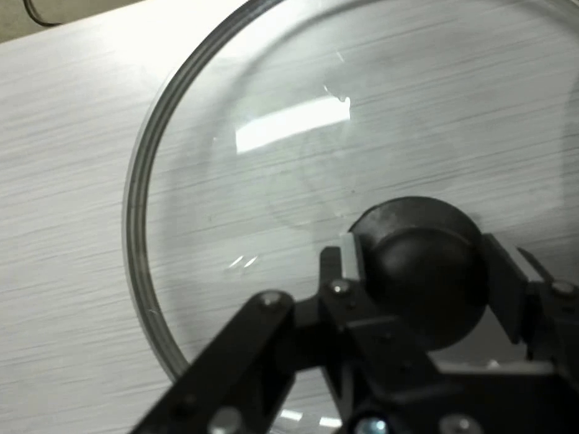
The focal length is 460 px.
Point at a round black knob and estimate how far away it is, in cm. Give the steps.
Position in the image: (417, 227)
Endpoints: (404, 197), (448, 345)
Apparent span = √((448 − 404)² + (345 − 197)²) = 154 px
True span ≈ 5.5 cm
Distance from the camera = focal length × true span ÷ apparent span = 460 × 5.5 ÷ 154 = 16.4 cm
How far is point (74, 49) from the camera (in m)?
0.22
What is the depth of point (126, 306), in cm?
24.5
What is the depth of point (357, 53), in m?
0.21
